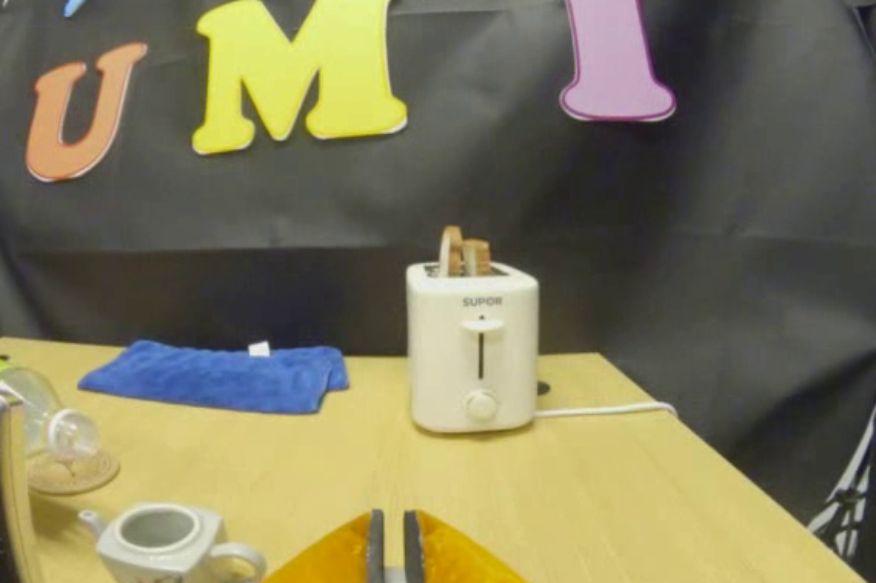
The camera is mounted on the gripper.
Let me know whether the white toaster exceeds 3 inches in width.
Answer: yep
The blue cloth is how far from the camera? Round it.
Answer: 25 inches
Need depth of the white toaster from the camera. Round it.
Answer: 18 inches
